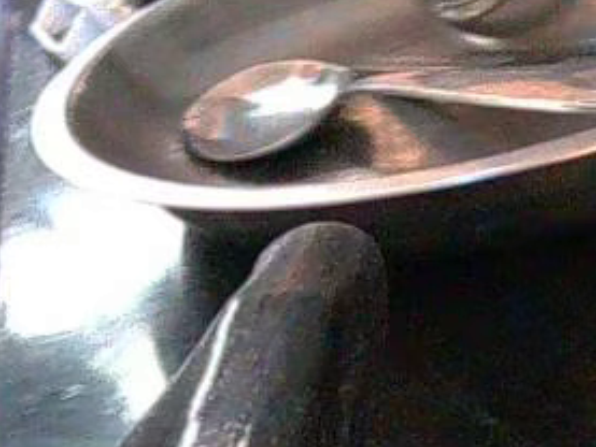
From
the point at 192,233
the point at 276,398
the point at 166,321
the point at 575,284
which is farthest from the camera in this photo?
the point at 192,233

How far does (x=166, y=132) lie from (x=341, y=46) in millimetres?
62

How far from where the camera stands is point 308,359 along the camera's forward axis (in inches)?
2.71

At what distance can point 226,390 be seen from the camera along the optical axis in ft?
0.216

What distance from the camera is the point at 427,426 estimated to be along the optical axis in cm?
11.9

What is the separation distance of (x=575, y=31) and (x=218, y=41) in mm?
105

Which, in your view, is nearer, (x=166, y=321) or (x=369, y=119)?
(x=166, y=321)

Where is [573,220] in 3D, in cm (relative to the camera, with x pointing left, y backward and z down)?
(-4.1, -12.4, -0.1)

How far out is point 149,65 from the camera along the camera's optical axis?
0.232m

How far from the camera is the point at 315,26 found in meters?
0.256

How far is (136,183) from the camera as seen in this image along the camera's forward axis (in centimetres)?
14.8

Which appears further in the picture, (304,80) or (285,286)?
(304,80)

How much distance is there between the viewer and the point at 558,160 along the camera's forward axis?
10.6 centimetres

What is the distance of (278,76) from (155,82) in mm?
32

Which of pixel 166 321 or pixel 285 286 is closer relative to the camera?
pixel 285 286

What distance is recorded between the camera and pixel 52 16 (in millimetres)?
386

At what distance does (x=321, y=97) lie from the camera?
0.664 feet

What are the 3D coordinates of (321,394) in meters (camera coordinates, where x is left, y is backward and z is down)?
(-0.002, -0.068, 0.013)

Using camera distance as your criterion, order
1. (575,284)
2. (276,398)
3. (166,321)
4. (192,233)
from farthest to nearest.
(192,233) > (166,321) > (575,284) > (276,398)

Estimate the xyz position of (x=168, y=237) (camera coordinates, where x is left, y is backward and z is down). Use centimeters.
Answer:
(2.7, -19.5, 0.3)

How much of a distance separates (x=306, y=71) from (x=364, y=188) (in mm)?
106

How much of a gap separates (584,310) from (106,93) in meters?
0.130
